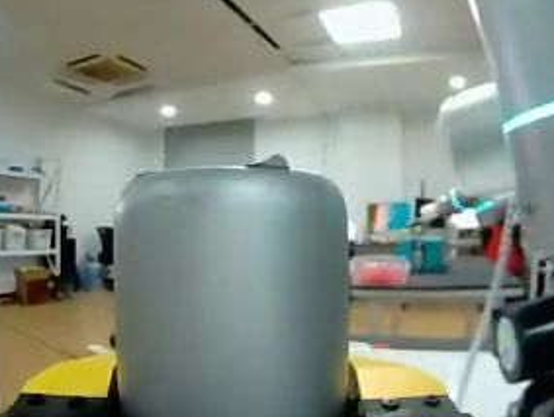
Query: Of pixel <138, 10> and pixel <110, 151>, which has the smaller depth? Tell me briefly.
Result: Should be pixel <138, 10>.
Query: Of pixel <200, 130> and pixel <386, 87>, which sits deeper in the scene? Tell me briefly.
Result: Probably pixel <200, 130>.
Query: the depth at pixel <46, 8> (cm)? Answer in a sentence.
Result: It's roughly 260 cm from the lens.
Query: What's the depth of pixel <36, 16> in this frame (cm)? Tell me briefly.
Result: Roughly 269 cm.
